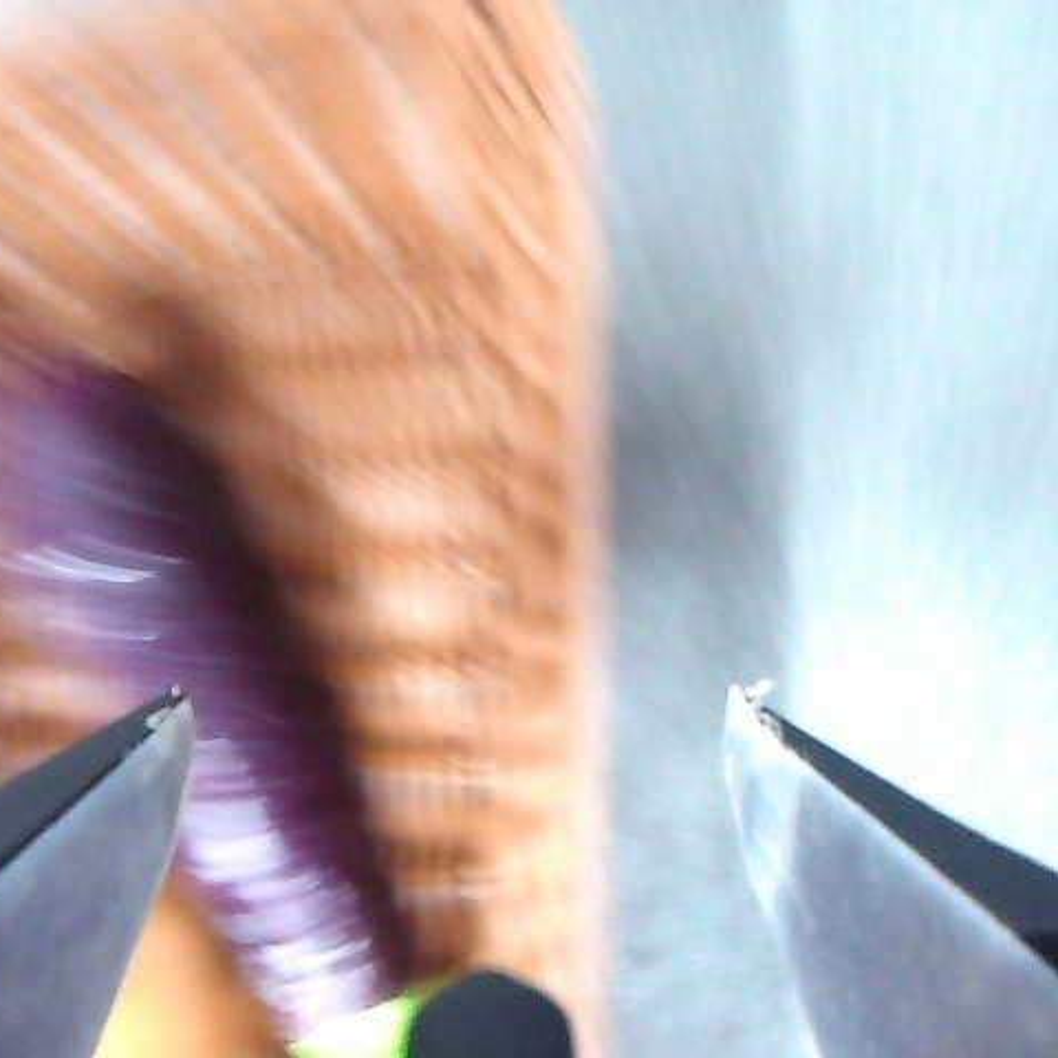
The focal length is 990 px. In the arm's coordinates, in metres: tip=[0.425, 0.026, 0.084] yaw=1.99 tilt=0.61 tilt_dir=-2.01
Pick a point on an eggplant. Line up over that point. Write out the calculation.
Eggplant: at (177, 664)
Where the gripper would land: (630, 680)
Offset right in the picture: about -0.070 m
Offset up in the picture: about 0.004 m
Picture right, in the arm's axes = (cos(yaw), sin(yaw)) = (cos(1.99), sin(1.99)) = (-0.407, 0.913)
Picture up, in the arm's axes = (-sin(yaw), cos(yaw)) = (-0.913, -0.407)
Move = offset right * picture right + offset up * picture up = -0.070 * (-0.407, 0.913) + 0.004 * (-0.913, -0.407) = (0.025, -0.066) m
New position = tip + move = (0.425, 0.026) + (0.025, -0.066) = (0.450, -0.040) m
Distance to move = sqrt(0.025^2 + (-0.066)^2) = 0.071 m
Lined up before moving (within 0.02 m)? 0.071 >= 0.02, so no
